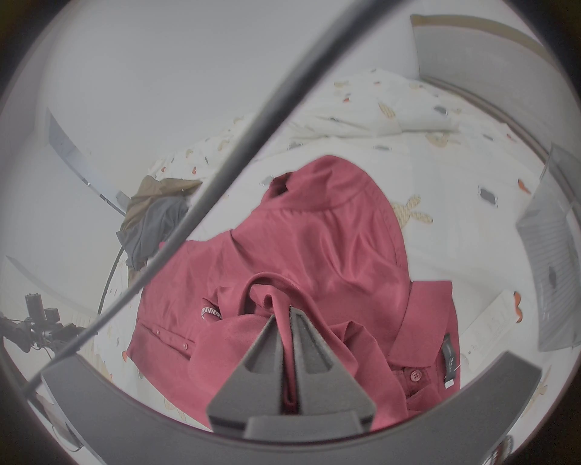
Operator: What's the distance between the spot at (365, 140) and the spot at (193, 137), in inches? Reply in plain English.
Robot: About 44.0 inches, straight-line.
Operator: Need depth of the spot at (274, 143) from the camera. Report lengths in inches. Reply in plain English.
Robot: About 17.4 inches from the camera.
Operator: The spot at (365, 140) vs the spot at (332, 290), which is nearer the lens? Reply in plain English.
Robot: the spot at (332, 290)
Operator: Along the viewing direction, how far away is the spot at (418, 206), in inches? Reply in plain English.
Robot: About 7.7 inches from the camera.
Operator: Which has the larger distance to the camera, the spot at (193, 137) or the spot at (163, 312)? Reply in plain English.
Robot: That would be the spot at (193, 137).
Operator: What's the camera depth reading for the spot at (247, 272), in inches? Reply in plain English.
Robot: Close to 8.4 inches.
Operator: Between the spot at (332, 290) and the spot at (418, 206), what's the distance, in inches? Reply in plain English.
Robot: They're about 7.2 inches apart.
